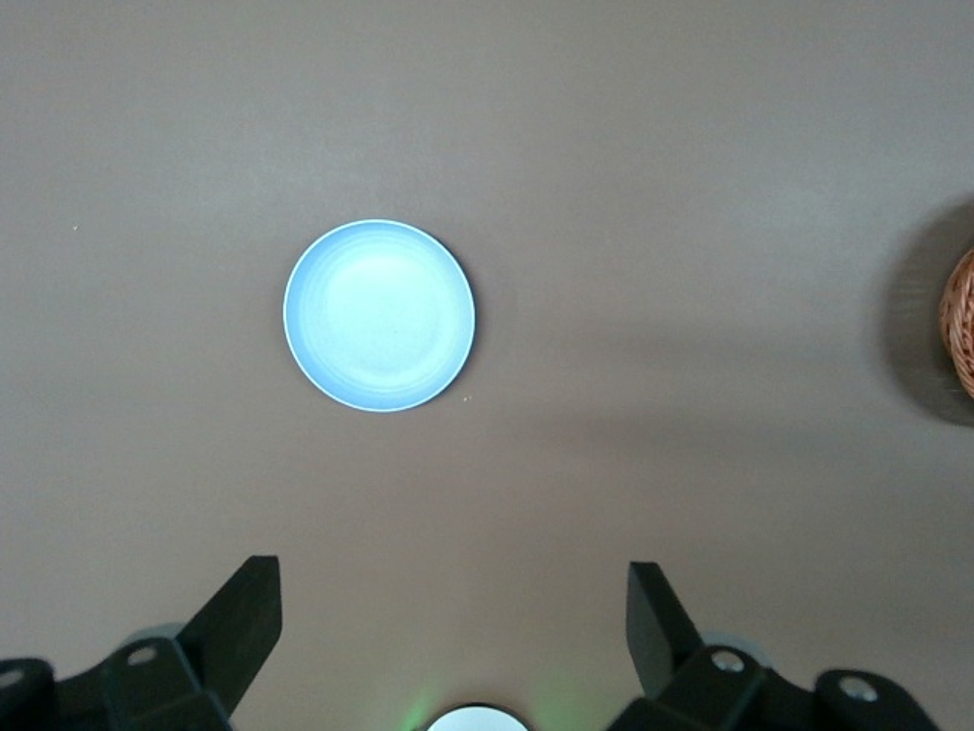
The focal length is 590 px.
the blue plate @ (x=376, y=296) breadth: 7.8 in
